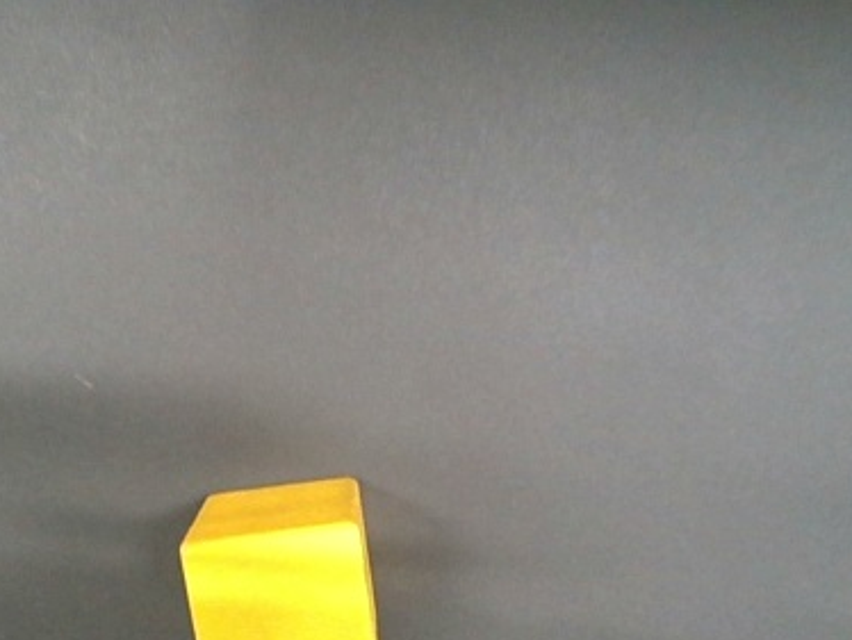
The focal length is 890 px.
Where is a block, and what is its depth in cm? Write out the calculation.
Pixel: (281, 593)
Endpoints: (187, 604), (372, 580)
Apparent size = sqrt((372 - 187)**2 + (604 - 580)**2) = 187 px
Physical size ~ 5.1 cm
Depth = focal length * physical size / apparent size = 890 * 5.1 / 187 = 24.3 cm
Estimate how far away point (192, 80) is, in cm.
26.9
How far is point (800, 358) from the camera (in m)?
0.279
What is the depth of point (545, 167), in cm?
27.1
